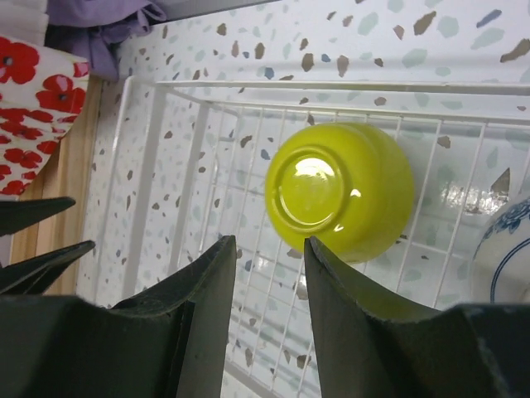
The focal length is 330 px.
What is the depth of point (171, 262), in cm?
45.8
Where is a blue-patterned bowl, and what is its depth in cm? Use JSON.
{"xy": [501, 259], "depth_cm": 15.3}
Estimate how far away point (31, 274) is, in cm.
25.3
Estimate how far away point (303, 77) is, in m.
0.337
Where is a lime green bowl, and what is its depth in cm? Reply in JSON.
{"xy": [339, 184], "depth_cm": 19.7}
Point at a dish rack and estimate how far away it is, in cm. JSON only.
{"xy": [212, 147], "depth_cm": 41.7}
